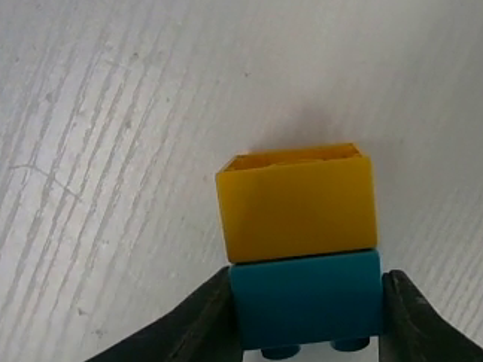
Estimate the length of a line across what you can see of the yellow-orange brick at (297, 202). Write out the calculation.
Actual span ≈ 3.1 cm
Edges: (221, 211), (373, 194)
Span in pixels = sqrt((373 - 221)^2 + (211 - 194)^2) = 153 px
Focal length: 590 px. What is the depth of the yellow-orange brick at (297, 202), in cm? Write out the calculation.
Depth = focal length * actual span / span in pixels = 590 * 3.1 / 153 = 12.0 cm
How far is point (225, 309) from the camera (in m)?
0.119
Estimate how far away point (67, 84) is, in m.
0.147
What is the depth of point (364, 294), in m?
0.124
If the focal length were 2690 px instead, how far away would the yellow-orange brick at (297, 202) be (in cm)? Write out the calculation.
Depth = focal length * actual span / span in pixels = 2690 * 3.1 / 153 = 54.5 cm
